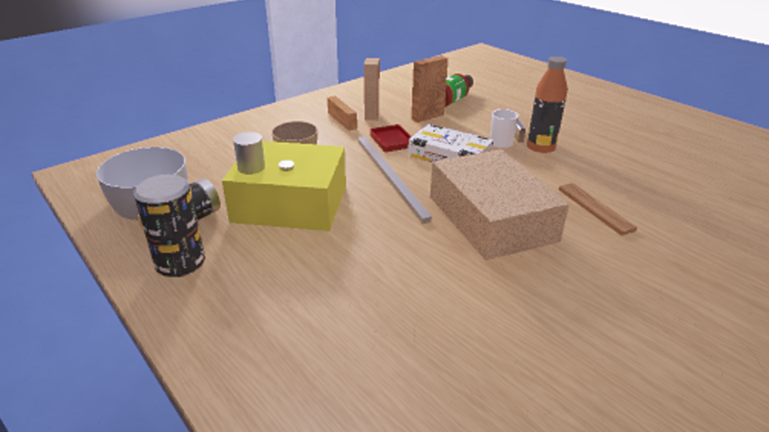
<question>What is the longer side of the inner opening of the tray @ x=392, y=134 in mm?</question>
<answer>Approximately 78 mm.</answer>
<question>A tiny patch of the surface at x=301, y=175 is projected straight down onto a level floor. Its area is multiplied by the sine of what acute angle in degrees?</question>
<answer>Approximately 89°.</answer>
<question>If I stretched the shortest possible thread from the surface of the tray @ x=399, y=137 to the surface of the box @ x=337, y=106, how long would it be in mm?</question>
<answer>Approximately 35 mm.</answer>
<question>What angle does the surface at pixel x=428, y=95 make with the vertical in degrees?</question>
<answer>Approximately 0°.</answer>
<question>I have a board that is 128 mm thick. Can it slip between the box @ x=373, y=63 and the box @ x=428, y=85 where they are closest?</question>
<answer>Nope.</answer>
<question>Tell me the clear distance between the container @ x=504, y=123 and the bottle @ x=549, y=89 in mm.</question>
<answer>Approximately 23 mm.</answer>
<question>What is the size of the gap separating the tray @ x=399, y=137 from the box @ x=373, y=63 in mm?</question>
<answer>Approximately 54 mm.</answer>
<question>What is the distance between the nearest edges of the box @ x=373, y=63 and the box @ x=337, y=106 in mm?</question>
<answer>Approximately 31 mm.</answer>
